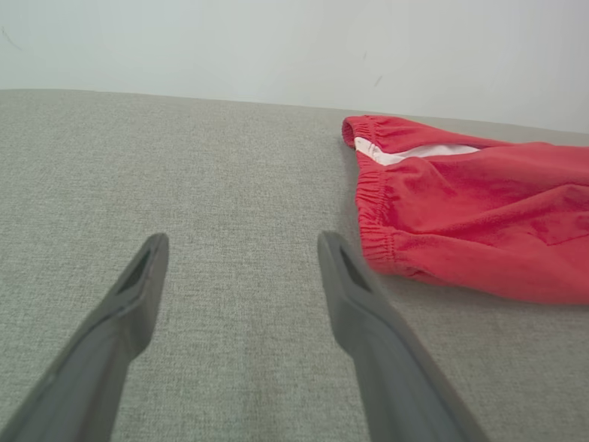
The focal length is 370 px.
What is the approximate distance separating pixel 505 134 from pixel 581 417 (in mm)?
340

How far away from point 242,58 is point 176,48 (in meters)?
0.104

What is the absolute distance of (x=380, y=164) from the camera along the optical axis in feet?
0.990

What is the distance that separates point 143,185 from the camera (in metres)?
0.255

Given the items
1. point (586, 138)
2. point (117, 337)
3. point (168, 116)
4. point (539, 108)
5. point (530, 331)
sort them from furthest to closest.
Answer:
point (539, 108), point (586, 138), point (168, 116), point (530, 331), point (117, 337)

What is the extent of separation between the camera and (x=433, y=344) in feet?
0.658

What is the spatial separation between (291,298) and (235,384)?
2.24 inches

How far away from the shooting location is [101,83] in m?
0.566

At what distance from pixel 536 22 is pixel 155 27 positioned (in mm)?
596

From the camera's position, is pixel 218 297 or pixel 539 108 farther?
pixel 539 108

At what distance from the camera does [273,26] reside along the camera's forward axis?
0.570 meters

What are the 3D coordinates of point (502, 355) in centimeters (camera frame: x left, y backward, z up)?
(-10.8, -20.4, -7.1)

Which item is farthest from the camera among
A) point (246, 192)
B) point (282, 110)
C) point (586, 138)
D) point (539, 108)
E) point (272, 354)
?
point (539, 108)

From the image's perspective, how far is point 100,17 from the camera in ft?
1.696

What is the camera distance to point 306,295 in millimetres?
206

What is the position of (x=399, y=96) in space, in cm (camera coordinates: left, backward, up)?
(-17.6, -66.3, 21.2)

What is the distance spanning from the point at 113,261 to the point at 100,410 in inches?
6.05

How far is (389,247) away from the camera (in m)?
0.201

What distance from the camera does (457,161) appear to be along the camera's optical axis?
27.0cm

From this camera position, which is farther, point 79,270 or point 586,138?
point 586,138

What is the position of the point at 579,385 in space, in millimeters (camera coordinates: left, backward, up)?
(-145, -201, -84)

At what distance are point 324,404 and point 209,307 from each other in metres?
0.073

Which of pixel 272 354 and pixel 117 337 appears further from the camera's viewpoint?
pixel 272 354
